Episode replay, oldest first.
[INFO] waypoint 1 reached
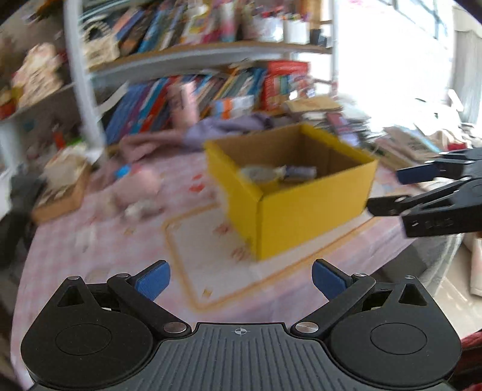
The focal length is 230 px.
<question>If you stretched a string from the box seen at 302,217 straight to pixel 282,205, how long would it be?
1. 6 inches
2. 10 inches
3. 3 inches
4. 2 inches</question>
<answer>4.</answer>
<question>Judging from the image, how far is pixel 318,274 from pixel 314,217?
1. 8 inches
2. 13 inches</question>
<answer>1.</answer>
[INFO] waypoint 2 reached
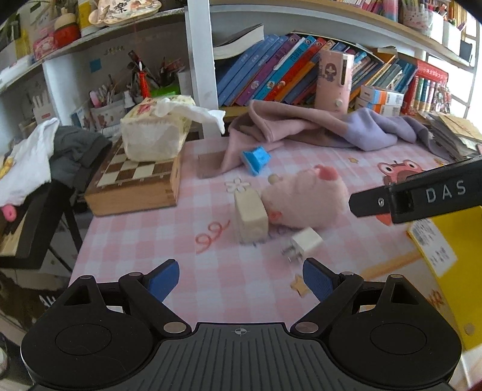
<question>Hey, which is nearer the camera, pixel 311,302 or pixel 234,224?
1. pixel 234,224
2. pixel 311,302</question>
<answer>2.</answer>
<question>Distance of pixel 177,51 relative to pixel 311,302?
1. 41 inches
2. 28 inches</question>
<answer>2.</answer>
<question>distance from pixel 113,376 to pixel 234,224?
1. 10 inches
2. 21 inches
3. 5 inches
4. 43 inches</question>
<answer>1.</answer>
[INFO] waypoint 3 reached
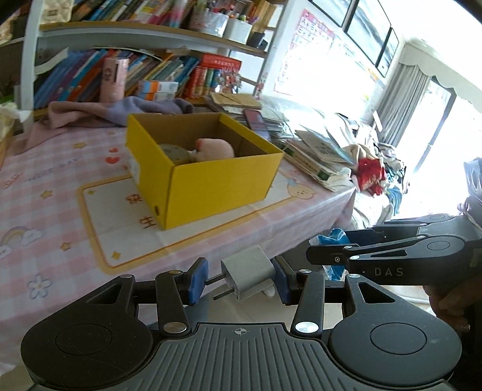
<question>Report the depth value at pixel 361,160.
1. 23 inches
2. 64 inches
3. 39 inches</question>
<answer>2.</answer>
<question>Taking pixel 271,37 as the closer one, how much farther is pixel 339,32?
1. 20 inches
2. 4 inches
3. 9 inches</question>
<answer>1.</answer>
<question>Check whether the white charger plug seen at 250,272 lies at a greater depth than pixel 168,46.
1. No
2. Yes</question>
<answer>1.</answer>
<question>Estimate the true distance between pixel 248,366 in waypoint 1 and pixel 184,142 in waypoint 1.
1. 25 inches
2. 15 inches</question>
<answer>1.</answer>
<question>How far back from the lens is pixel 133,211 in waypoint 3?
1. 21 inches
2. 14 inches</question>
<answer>2.</answer>
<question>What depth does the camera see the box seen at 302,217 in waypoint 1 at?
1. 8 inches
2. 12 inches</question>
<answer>2.</answer>
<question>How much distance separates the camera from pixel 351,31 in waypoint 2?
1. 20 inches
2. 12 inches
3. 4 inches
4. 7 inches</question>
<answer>1.</answer>
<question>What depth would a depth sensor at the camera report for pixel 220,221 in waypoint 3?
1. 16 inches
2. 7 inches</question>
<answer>1.</answer>
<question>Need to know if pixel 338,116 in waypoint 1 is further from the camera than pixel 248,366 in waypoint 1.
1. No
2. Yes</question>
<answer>2.</answer>
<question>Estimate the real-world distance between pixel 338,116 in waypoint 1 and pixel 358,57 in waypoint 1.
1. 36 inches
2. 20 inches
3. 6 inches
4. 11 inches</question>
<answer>1.</answer>
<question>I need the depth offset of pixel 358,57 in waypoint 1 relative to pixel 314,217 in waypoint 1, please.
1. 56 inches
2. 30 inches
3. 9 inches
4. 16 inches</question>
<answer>2.</answer>
